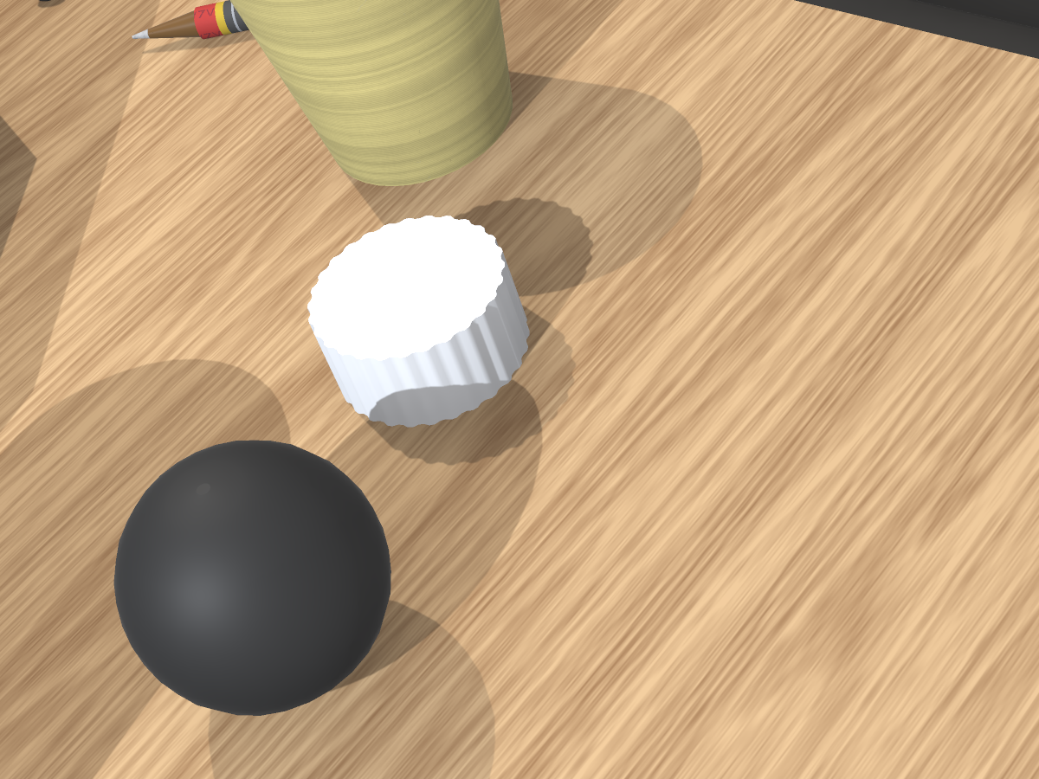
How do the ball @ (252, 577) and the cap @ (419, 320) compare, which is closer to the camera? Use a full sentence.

Comparing the ball @ (252, 577) with the cap @ (419, 320), the nearer to the camera is the ball.

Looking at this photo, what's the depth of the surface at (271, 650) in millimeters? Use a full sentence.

The surface at (271, 650) appears at a camera distance of 367 millimeters.

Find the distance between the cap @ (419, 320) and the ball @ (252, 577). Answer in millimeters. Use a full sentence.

The distance of the cap @ (419, 320) from the ball @ (252, 577) is about 97 millimeters.

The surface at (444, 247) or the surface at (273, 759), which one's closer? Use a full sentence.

When the surface at (273, 759) and the surface at (444, 247) are compared by distance to the camera, the closer is the surface at (273, 759).

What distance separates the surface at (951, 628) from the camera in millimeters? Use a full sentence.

The camera is separated from the surface at (951, 628) by 373 millimeters.

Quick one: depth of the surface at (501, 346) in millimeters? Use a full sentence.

The camera sees the surface at (501, 346) at a depth of 447 millimeters.

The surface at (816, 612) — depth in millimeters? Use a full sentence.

The surface at (816, 612) sits 384 millimeters from the camera.

